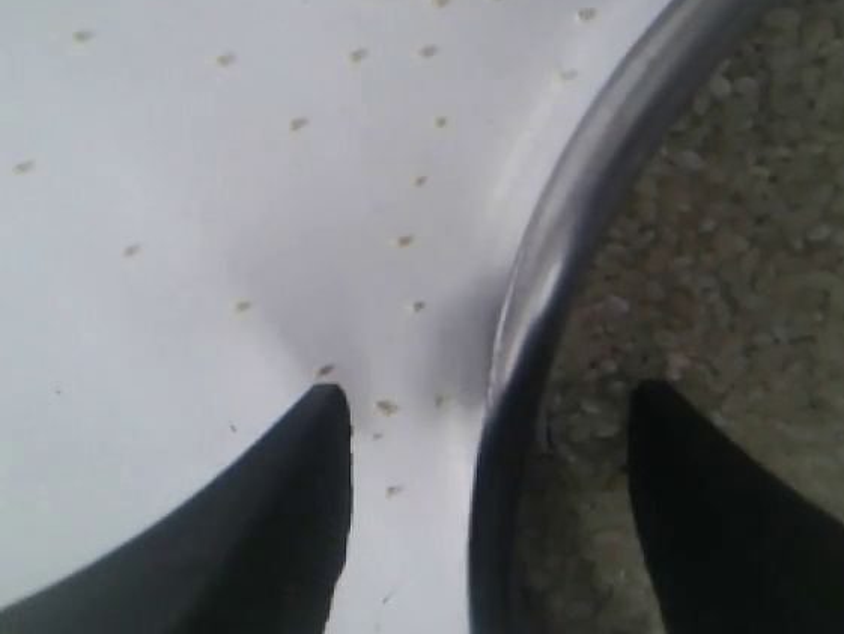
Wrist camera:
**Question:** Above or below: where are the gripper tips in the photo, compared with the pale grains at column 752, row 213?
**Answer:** The gripper tips appear below the pale grains at column 752, row 213 in the photo.

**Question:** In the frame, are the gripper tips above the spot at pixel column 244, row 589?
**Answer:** Yes.

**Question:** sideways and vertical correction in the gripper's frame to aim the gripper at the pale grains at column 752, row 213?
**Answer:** You'd move 4.1 centimeters right and 3.5 centimeters up.

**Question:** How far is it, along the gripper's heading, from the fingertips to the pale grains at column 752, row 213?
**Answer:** About 1.0 centimeters.

